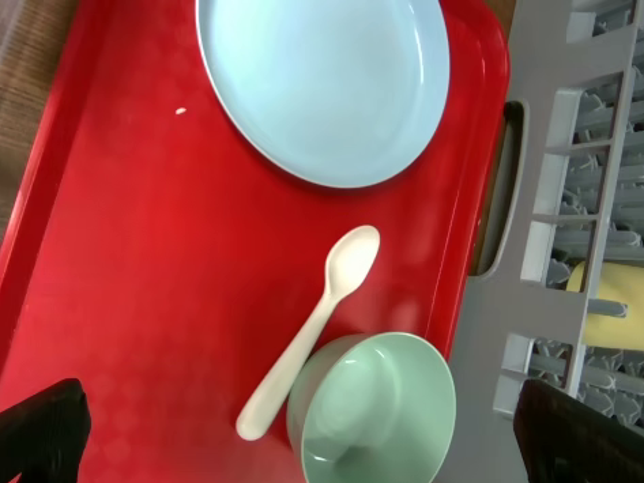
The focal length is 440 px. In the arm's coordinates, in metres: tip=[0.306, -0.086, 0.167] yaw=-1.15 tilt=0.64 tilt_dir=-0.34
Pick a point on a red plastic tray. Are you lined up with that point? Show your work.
Red plastic tray: at (158, 279)
Where the gripper would land if it went straight down: (162, 301)
Gap right in the image ≈ -0.002 m
Gap up in the image ≈ 0.013 m
Image right, in the arm's axes = (cos(yaw), sin(yaw)) = (cos(-1.15), sin(-1.15)) = (0.408, -0.913)
Image up, in the arm's axes = (-sin(yaw), cos(yaw)) = (0.913, 0.408)
Move = gap right · image right + gap up · image up = -0.002 · (0.408, -0.913) + 0.013 · (0.913, 0.408) = (0.011, 0.007) m
Goal = tip + move = (0.306, -0.086) + (0.011, 0.007) = (0.317, -0.079) m
Distance to move = √(0.011² + 0.007²) = 0.013 m
Lined up (within 0.02 m)? 0.013 < 0.02, so yes
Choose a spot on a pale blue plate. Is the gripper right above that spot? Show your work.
Pale blue plate: at (327, 67)
Where the gripper would land if it went straight down: (162, 301)
Gap right in the image ≈ 0.104 m
Gap up in the image ≈ 0.152 m
Image right, in the arm's axes = (cos(yaw), sin(yaw)) = (cos(-1.15), sin(-1.15)) = (0.408, -0.913)
Image up, in the arm's axes = (-sin(yaw), cos(yaw)) = (0.913, 0.408)
Move = gap right · image right + gap up · image up = 0.104 · (0.408, -0.913) + 0.152 · (0.913, 0.408) = (0.181, -0.033) m
Goal = tip + move = (0.306, -0.086) + (0.181, -0.033) = (0.487, -0.119) m
Distance to move = √(0.181² + (-0.033)²) = 0.184 m
Lined up (within 0.02 m)? 0.184 ≥ 0.02, so no
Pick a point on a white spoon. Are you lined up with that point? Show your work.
White spoon: at (354, 251)
Where the gripper would land if it went straight down: (162, 301)
Gap right in the image ≈ 0.124 m
Gap up in the image ≈ 0.030 m
Image right, in the arm's axes = (cos(yaw), sin(yaw)) = (cos(-1.15), sin(-1.15)) = (0.408, -0.913)
Image up, in the arm's axes = (-sin(yaw), cos(yaw)) = (0.913, 0.408)
Move = gap right · image right + gap up · image up = 0.124 · (0.408, -0.913) + 0.030 · (0.913, 0.408) = (0.078, -0.101) m
Goal = tip + move = (0.306, -0.086) + (0.078, -0.101) = (0.384, -0.187) m
Distance to move = √(0.078² + (-0.101)²) = 0.128 m
Lined up (within 0.02 m)? 0.128 ≥ 0.02, so no
